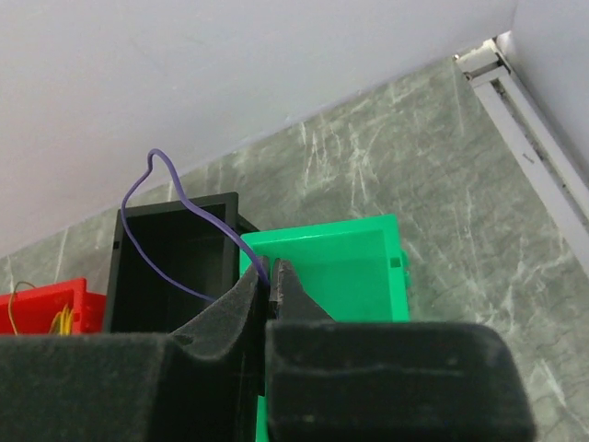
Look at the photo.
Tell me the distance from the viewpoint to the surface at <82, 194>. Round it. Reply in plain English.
The depth is 44 cm.

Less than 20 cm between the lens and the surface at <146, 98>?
no

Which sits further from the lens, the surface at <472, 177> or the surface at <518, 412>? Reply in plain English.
The surface at <472, 177>, by depth.

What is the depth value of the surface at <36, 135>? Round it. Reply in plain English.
Estimated at 35 cm.

